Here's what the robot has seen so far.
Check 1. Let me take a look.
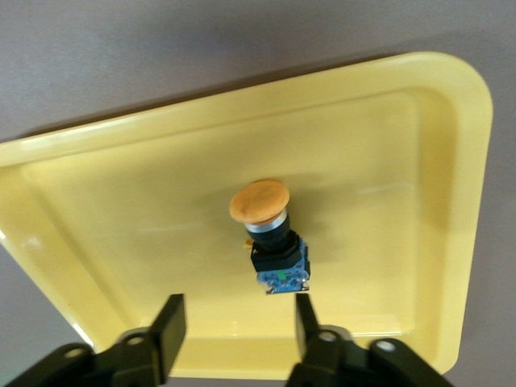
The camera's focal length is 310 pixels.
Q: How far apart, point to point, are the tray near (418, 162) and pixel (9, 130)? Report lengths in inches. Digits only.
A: 10.9
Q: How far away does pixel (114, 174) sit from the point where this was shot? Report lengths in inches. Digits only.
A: 9.0
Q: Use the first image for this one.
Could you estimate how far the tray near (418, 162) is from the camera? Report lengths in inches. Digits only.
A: 7.4
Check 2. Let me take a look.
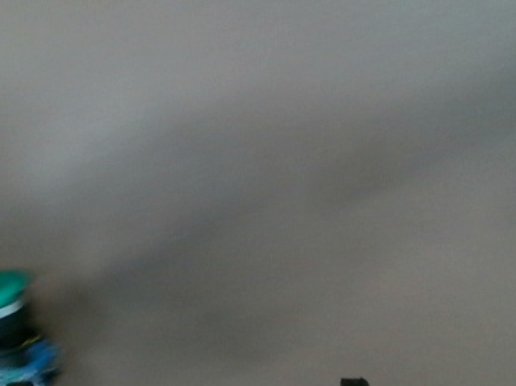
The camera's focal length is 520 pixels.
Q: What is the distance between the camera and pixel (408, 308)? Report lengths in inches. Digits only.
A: 10.9
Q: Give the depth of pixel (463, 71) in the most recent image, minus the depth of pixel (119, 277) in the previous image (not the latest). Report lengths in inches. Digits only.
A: -2.0
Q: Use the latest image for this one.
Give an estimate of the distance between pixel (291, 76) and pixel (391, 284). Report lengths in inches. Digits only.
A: 4.7
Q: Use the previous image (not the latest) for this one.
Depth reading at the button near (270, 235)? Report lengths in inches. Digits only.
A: 7.8
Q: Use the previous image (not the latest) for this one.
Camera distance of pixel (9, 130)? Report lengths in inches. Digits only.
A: 8.7
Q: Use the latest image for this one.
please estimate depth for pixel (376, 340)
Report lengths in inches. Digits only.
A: 11.2
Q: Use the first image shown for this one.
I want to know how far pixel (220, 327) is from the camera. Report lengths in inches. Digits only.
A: 12.3
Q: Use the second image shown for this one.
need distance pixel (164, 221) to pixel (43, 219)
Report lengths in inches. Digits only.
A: 3.1
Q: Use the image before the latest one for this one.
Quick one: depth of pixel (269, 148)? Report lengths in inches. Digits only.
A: 7.9
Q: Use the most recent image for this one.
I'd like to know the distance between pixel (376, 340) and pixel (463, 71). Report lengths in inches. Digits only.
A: 5.7
